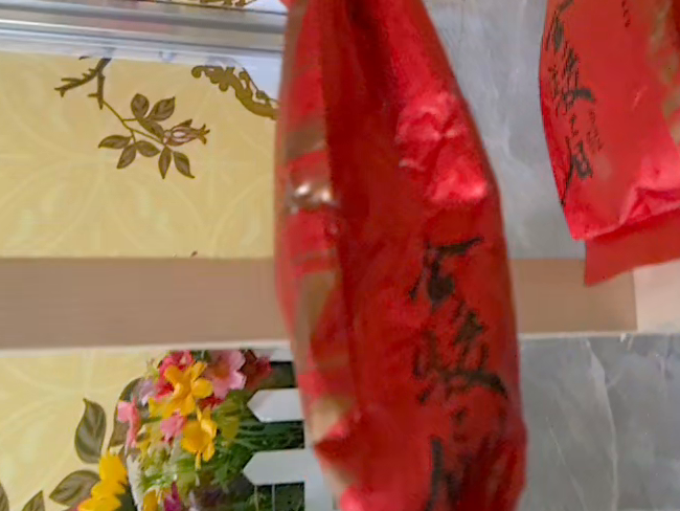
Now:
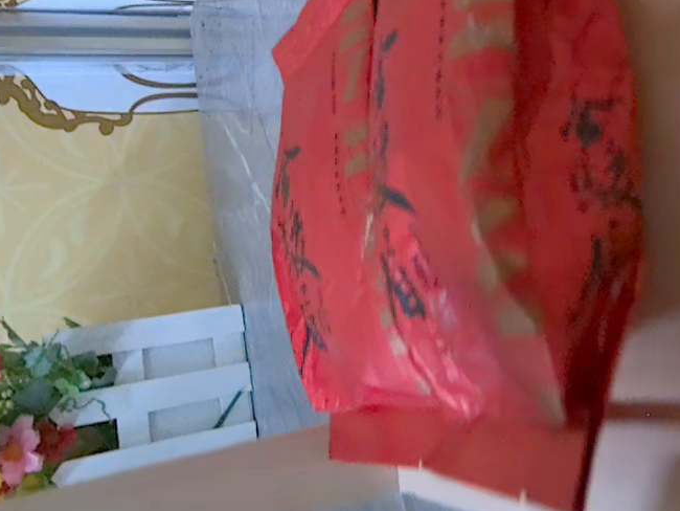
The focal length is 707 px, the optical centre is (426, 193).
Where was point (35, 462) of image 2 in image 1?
[238, 380]
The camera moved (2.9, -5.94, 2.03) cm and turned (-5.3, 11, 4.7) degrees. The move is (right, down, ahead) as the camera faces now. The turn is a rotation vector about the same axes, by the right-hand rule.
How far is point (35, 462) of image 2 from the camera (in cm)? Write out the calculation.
Same point in image 1: (238, 380)
Lens distortion: small, but non-square pixels can throw off triangulation
Estimated depth ≈ 39.2 cm
